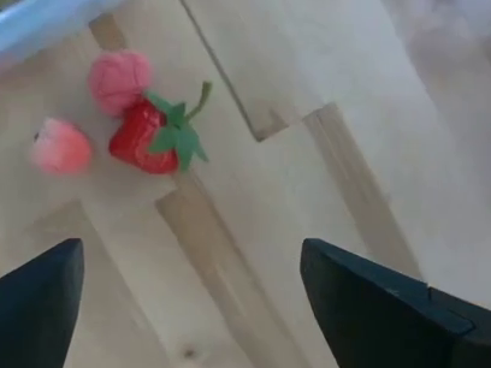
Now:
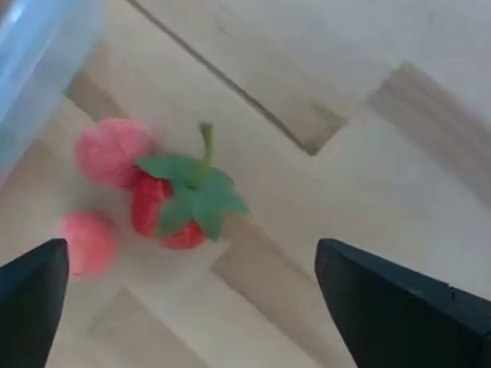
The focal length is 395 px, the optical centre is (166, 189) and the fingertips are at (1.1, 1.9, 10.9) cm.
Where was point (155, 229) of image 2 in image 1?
[146, 144]
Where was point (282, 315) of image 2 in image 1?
[201, 262]
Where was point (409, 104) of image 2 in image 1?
[327, 130]
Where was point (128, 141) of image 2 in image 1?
[142, 73]
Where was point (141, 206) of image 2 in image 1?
[134, 126]
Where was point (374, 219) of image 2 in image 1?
[283, 201]
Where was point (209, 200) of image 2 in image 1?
[185, 141]
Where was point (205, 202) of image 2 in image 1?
[182, 141]
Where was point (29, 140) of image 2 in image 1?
[36, 50]
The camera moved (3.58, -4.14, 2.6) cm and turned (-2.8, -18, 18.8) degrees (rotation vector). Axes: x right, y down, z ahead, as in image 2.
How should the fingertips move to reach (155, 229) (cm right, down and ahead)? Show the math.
In image 1: (146, 144)
Lens distortion: small
Corrected for the turn = (146, 144) rotated by (2.8, 18, -18.8) degrees = (253, 111)
Disparity in y = 111 − 229 = -118 px
Pixels from centre = 111 − 189 = -78 px
Depth = (focal length × move down − pixels from centre × move ahead) / disparity = (395 × (-4.14) − (-78) × 2.6) / (-118) = (-1635.3 − (-202.8)) / (-118) = -1432.5 / (-118) = 12.1 cm
Right of the camera = (x − centre x) × depth / focal length = (155 − 166) × 12.1 / 395 = -0.3 cm
Down from the camera = (y − centre y) × depth / focal length = (229 − 189) × 12.1 / 395 = 1.2 cm
Offset = (right, down, depth) − fingertips = (-0.3, 1.2, 12.1) − (1.1, 1.9, 10.9) = (-1.4, -0.7, 1.2) cm
Between the fingers? maybe
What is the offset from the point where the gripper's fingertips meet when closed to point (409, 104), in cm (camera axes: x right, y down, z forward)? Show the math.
In image 1: (327, 130)
Lens distortion: small
Corrected for the turn = (327, 130) rotated by (2.8, 18, -18.8) degrees = (460, 14)
Disparity in y = 14 − 104 = -90 px
Pixels from centre = 14 − 189 = -175 px
Depth = (focal length × move down − pixels from centre × move ahead) / disparity = (395 × (-4.14) − (-175) × 2.6) / (-90) = (-1635.3 − (-455)) / (-90) = -1180.3 / (-90) = 13.1 cm
Right of the camera ≈ 8.2 cm
Down from the camera ≈ -2.9 cm
Offset = (right, down, depth) − fingertips = (8.2, -2.9, 13.1) − (1.1, 1.9, 10.9) = (7.1, -4.8, 2.2) cm
Between the fingers? no
